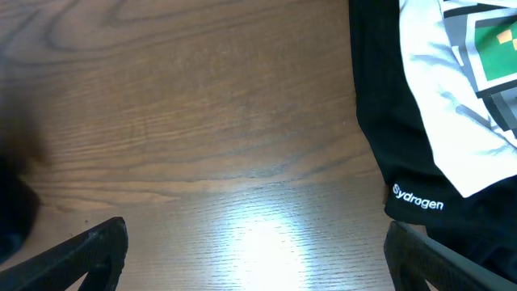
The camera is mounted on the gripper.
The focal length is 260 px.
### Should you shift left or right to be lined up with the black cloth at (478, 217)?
Right.

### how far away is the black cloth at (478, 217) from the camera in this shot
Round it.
24cm.

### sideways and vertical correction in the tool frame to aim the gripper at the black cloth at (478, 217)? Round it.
21cm to the right, 9cm down.

